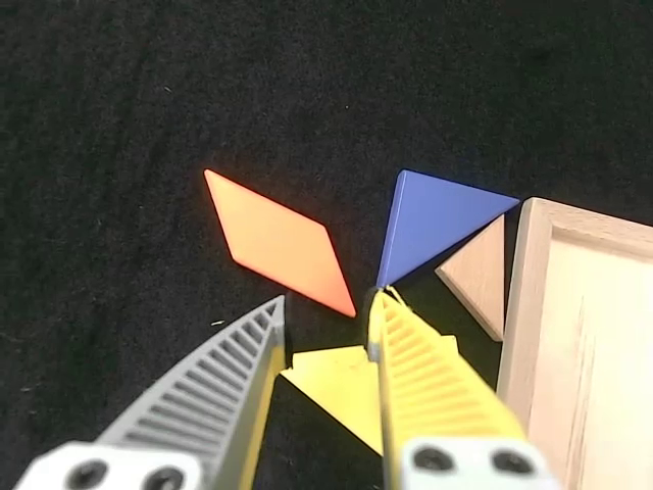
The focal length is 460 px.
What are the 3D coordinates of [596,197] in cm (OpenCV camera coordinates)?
(11.4, -1.7, 19.0)

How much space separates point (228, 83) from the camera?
7.24 inches

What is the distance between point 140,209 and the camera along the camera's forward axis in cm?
17.1

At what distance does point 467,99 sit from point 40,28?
0.172 meters

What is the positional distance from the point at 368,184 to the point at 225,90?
67mm

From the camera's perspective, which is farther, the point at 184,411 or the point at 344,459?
the point at 344,459

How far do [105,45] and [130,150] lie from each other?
1.76 inches

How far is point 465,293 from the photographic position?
0.171m

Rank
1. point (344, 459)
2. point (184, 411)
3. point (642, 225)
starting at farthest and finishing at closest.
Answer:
point (642, 225)
point (344, 459)
point (184, 411)

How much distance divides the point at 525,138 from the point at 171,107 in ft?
0.468

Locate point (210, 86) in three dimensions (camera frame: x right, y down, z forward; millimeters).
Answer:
(-41, -60, 183)

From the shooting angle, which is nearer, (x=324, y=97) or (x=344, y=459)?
(x=344, y=459)

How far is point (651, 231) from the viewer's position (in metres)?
0.183

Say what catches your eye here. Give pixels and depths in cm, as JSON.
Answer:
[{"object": "large yellow triangle", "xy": [337, 388], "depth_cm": 16.0}, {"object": "orange parallelogram", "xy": [273, 244], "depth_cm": 17.0}, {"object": "dark blue triangle", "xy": [434, 218], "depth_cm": 17.4}, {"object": "small bare-wood triangle", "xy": [480, 279], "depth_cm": 17.2}]

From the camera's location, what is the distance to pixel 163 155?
176 millimetres

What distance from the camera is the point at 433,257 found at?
0.567 feet

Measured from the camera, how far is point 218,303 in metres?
0.167

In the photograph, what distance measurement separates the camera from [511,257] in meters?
0.178
